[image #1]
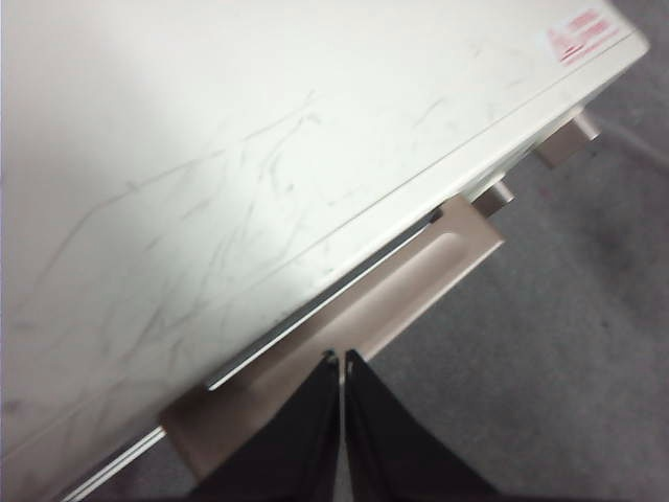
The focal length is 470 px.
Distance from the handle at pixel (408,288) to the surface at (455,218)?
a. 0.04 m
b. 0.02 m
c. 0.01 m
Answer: a.
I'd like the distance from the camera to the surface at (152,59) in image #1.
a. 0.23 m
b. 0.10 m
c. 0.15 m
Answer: c.
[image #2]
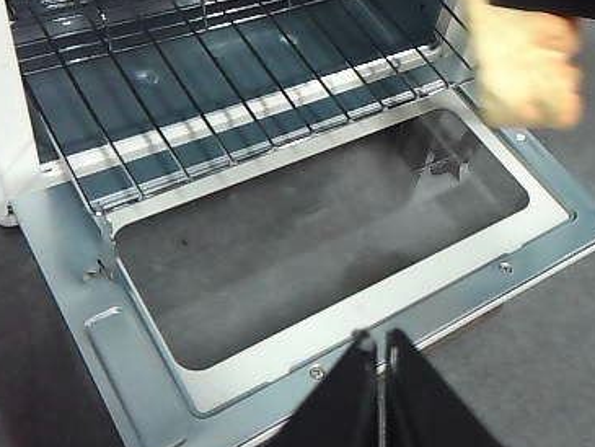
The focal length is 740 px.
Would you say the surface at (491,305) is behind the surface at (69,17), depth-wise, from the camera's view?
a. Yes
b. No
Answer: b.
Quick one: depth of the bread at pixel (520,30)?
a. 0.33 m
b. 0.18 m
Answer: a.
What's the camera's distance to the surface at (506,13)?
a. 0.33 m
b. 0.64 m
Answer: a.
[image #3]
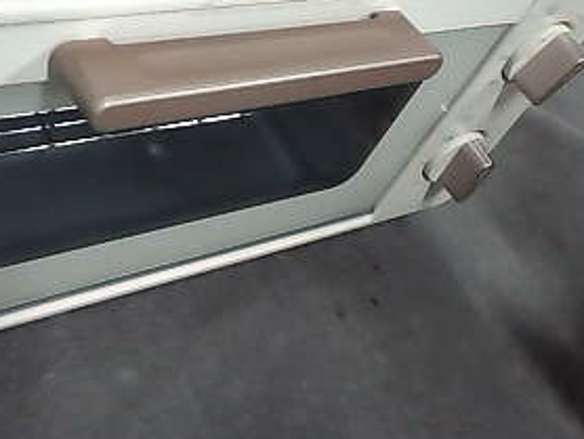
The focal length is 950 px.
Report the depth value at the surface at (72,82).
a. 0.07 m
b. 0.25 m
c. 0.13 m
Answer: b.
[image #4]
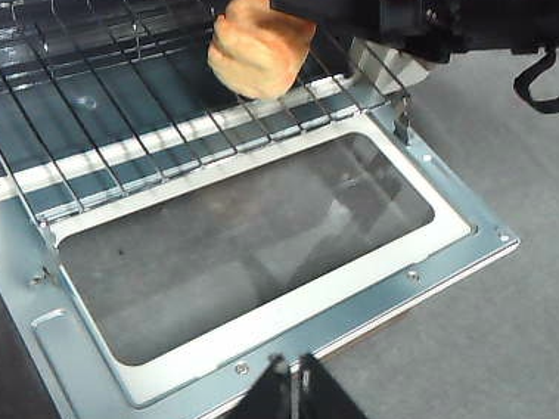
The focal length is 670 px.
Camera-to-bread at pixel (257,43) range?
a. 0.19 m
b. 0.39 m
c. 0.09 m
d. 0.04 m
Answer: b.
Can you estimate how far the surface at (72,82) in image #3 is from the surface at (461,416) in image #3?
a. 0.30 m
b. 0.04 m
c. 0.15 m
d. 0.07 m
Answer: a.
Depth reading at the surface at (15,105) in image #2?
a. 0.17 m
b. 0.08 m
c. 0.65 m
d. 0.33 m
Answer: d.
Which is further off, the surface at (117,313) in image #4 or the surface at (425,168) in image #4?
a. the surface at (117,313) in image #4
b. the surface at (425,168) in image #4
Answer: b.
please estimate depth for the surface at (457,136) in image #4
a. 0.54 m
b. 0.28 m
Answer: a.
